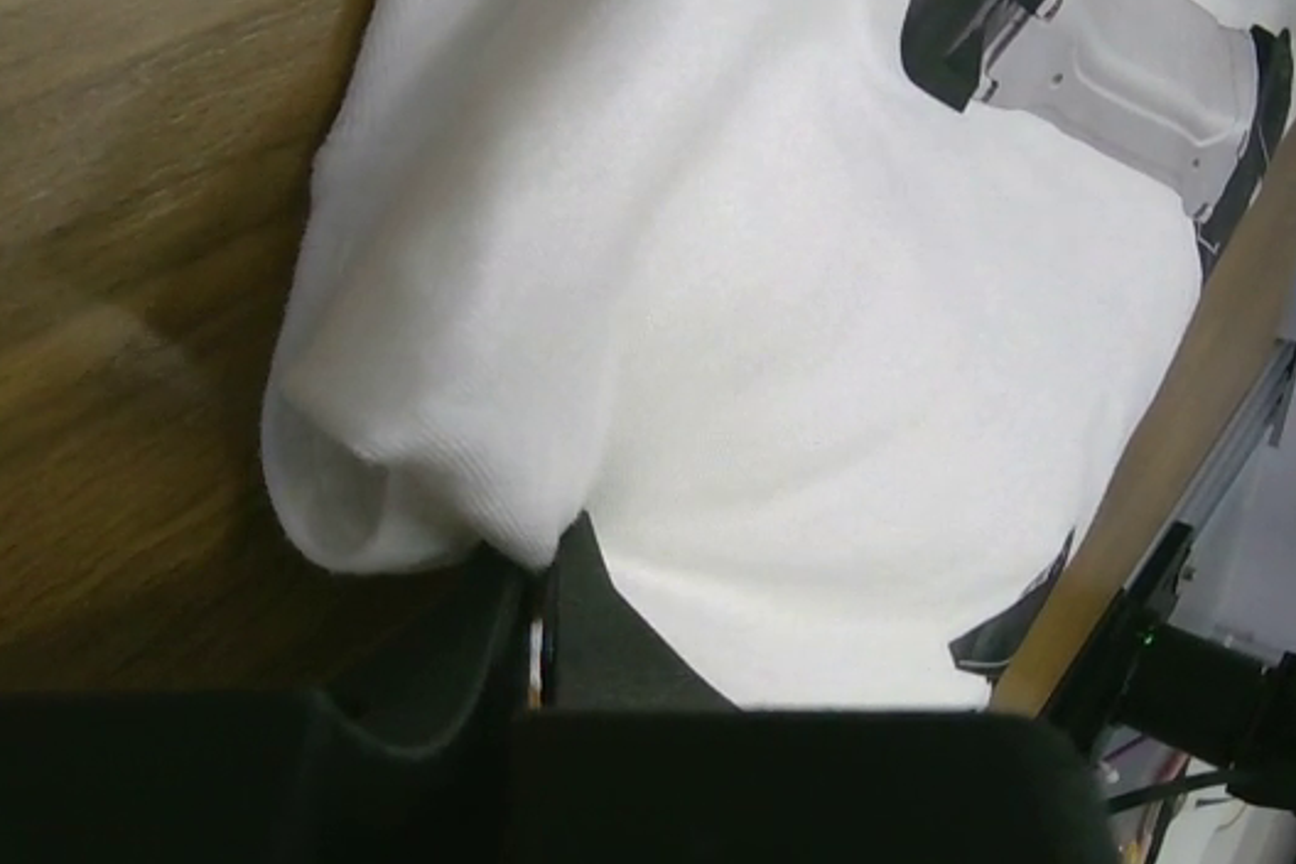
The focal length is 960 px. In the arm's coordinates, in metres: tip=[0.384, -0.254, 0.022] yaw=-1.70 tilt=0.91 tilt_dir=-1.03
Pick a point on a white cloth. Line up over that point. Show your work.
White cloth: at (656, 263)
Where the gripper would land: (521, 515)
Gap right in the image ~ 0.009 m
Gap up in the image ~ 0.041 m
Image right, in the arm's axes = (cos(yaw), sin(yaw)) = (cos(-1.70), sin(-1.70)) = (-0.129, -0.992)
Image up, in the arm's axes = (-sin(yaw), cos(yaw)) = (0.992, -0.129)
Move = gap right * image right + gap up * image up = 0.009 * (-0.129, -0.992) + 0.041 * (0.992, -0.129) = (0.040, -0.014) m
Target = tip + move = (0.384, -0.254) + (0.040, -0.014) = (0.424, -0.268) m
Length of the move = sqrt(0.040**2 + (-0.014)**2) = 0.042 m
Already lined up (within 0.02 m)? 0.042 >= 0.02, so no
